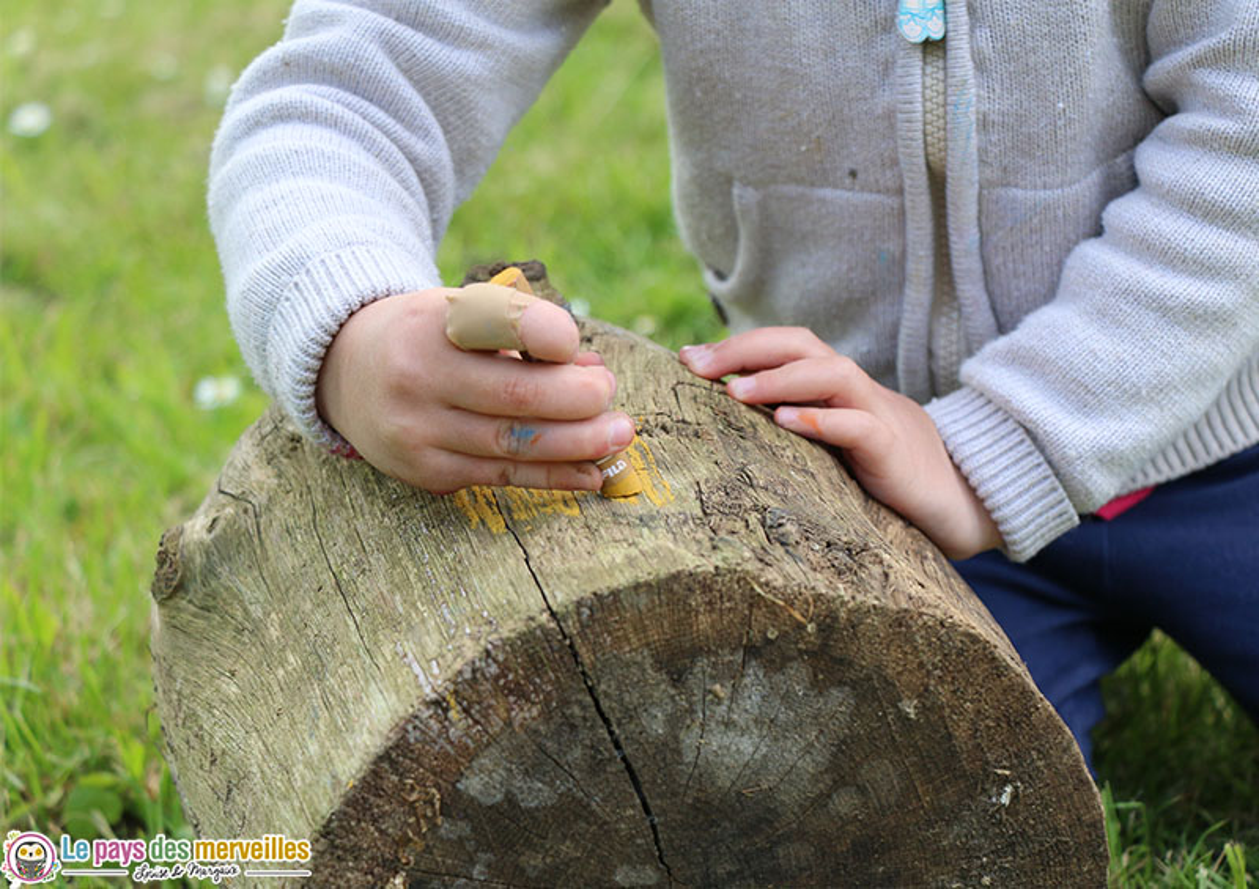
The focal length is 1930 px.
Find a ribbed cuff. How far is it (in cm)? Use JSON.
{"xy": [326, 320], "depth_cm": 61.2}
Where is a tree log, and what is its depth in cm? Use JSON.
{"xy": [601, 675], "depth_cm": 56.3}
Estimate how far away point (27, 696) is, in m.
0.821
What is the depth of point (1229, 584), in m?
0.784
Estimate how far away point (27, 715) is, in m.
0.812
